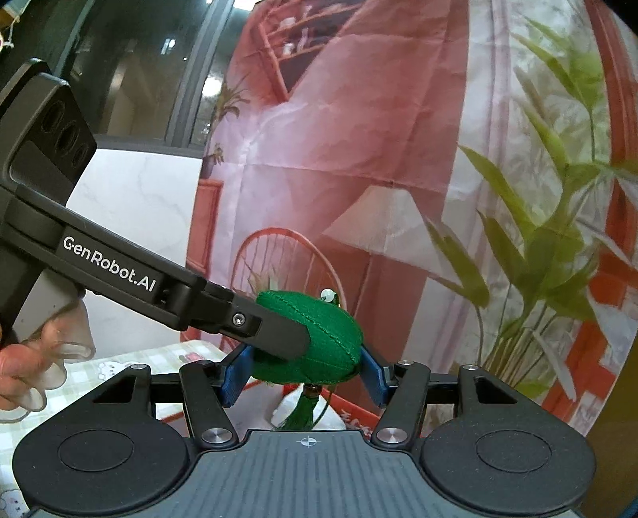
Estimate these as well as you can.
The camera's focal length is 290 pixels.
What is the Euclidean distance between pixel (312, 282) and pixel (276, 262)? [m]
roughly 0.123 meters
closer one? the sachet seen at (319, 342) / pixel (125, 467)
Pixel (125, 467) is the nearer one.
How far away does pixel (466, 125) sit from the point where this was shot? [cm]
Maybe 40.3 centimeters.
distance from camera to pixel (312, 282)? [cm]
Roughly 62.8 centimeters from the viewpoint.
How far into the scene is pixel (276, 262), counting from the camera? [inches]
Close to 27.8 inches.
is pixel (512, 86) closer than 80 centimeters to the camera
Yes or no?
Yes
